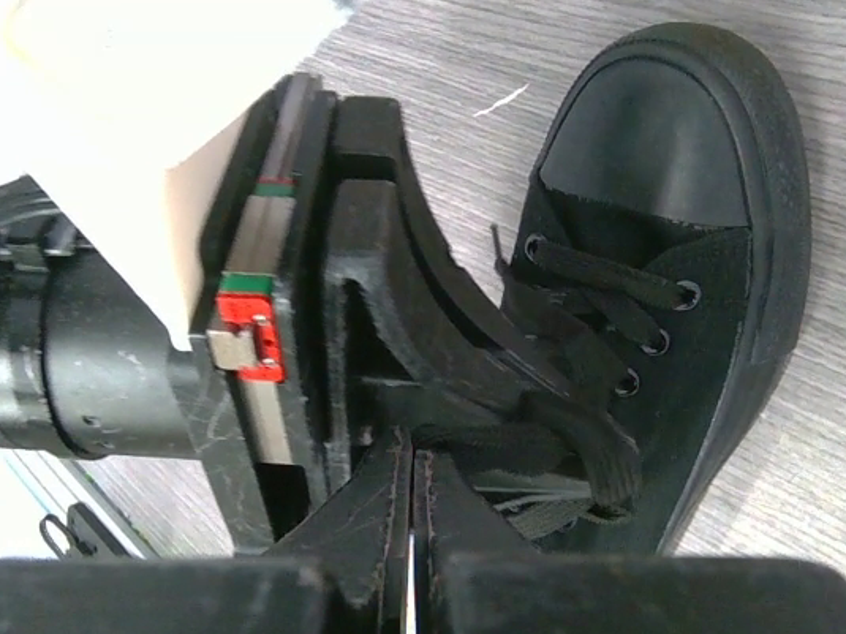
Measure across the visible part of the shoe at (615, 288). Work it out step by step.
Real size ≈ 8.7 cm
Edge pixels: (508, 288), (807, 288)
Apparent size = 807 - 508 = 299 px
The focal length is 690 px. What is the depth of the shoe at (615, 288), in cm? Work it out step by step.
Distance = focal length * real size / apparent size = 690 * 8.7 / 299 = 20.1 cm
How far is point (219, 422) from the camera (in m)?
0.121
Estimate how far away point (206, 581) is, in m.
0.034
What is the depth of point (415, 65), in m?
0.287
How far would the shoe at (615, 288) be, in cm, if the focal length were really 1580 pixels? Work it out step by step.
Distance = focal length * real size / apparent size = 1580 * 8.7 / 299 = 46.0 cm
